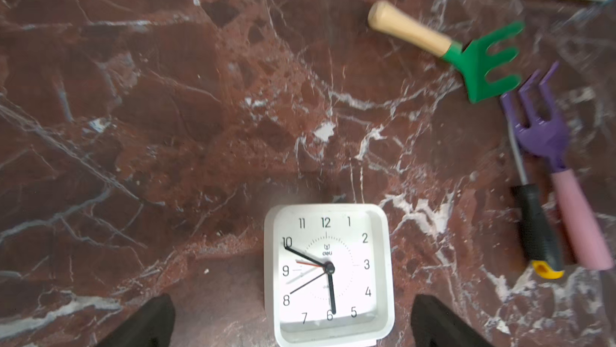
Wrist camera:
In the pointing direction, the distance still to close between the jaws and the pink handle near 591,249 is 139 mm.
For the fingers to line up with the alarm near 328,264, the hand should shift 25 mm to the right.
The lateral move that lines the hand up with the pink handle near 591,249 is 318 mm to the right.
The forward distance from the fingertips along the tool axis to the alarm near 328,264 is 63 mm.
